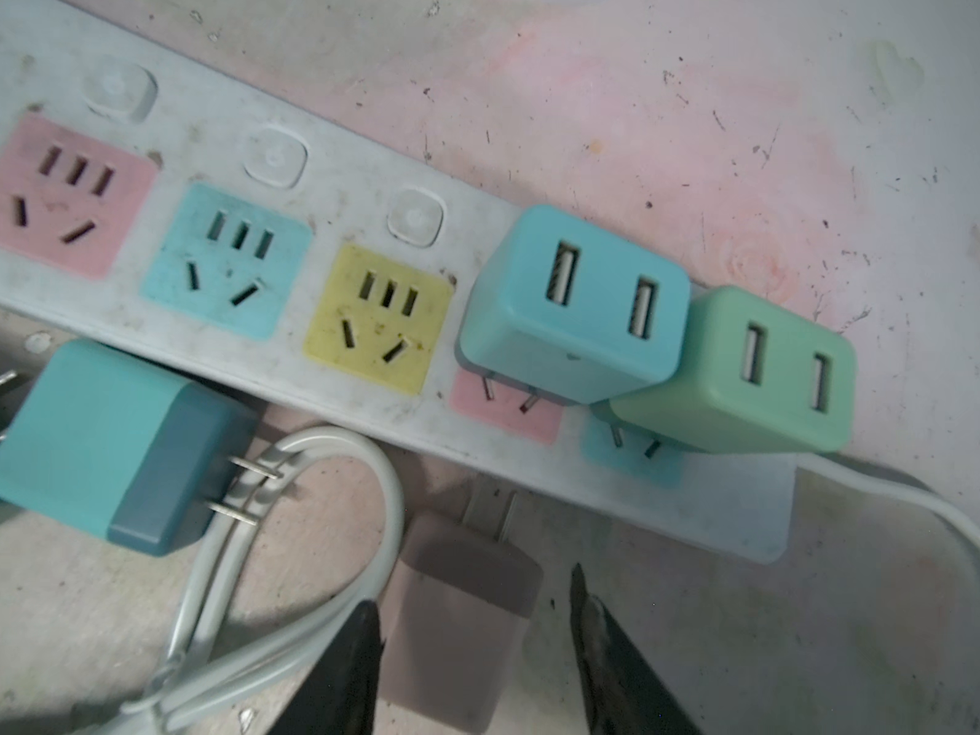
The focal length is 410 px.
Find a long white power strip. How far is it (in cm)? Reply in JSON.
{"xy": [719, 503], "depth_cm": 13.2}
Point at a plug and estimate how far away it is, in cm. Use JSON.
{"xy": [575, 316], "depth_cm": 8.0}
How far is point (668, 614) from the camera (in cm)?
15.6
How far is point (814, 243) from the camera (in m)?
0.198
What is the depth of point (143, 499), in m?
0.103
